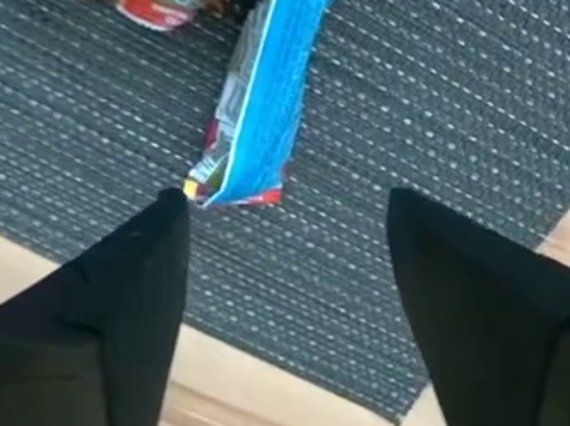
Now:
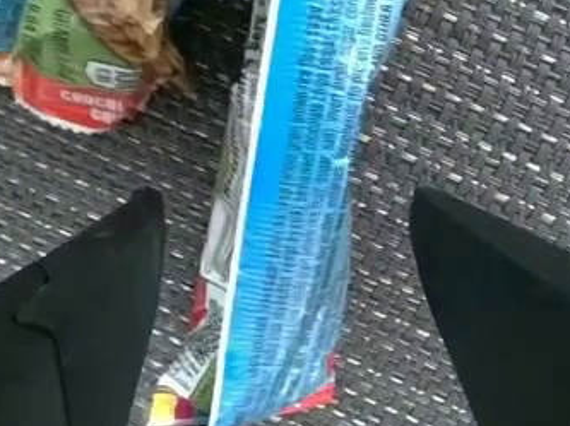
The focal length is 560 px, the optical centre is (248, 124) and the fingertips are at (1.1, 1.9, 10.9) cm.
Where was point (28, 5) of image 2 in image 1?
out of view
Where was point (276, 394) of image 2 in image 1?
[255, 179]
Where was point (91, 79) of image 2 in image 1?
out of view
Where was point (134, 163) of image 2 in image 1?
[178, 52]
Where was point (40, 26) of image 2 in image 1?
out of view
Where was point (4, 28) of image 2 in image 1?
out of view
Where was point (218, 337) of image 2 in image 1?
[225, 150]
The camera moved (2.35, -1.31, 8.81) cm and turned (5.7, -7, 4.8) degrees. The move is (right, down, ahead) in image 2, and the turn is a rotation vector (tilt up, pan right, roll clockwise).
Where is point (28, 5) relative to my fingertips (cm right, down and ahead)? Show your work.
Match in image 1: out of view, so can't triangulate
Depth ≈ 9.3 cm
Right of the camera = (x - centre x) · depth / focal length = (28 - 248) · 9.3 / 560 = -3.7 cm
Down from the camera = (y - centre y) · depth / focal length = (5 - 124) · 9.3 / 560 = -2.0 cm
From the fingertips = (right, down, depth) - fingertips = (-3.7, -2.0, 9.3) - (1.1, 1.9, 10.9) = (-4.8, -3.9, -1.6) cm
Is that point where the fingertips would close? no
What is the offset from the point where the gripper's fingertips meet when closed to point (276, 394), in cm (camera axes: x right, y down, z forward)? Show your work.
Match in image 1: (255, 179)
Lens distortion: small
Without the rotation = (255, 179) rotated by (-5.7, 7, -4.8) degrees = (332, 233)
Disparity in y = 233 - 394 = -161 px
Pixels from centre = 233 - 124 = 109 px
Depth = (focal length · move down - pixels from centre · move ahead) / disparity = (560 · (-1.31) - 109 · 8.81) / (-161) = (-733.6 - 960.29) / (-161) = -1693.89 / (-161) = 10.5 cm
Right of the camera = (x - centre x) · depth / focal length = (276 - 248) · 10.5 / 560 = 0.5 cm
Down from the camera = (y - centre y) · depth / focal length = (394 - 124) · 10.5 / 560 = 5.1 cm
From the fingertips = (right, down, depth) - fingertips = (0.5, 5.1, 10.5) - (1.1, 1.9, 10.9) = (-0.6, 3.2, -0.4) cm
Is that point where the fingertips would close? no
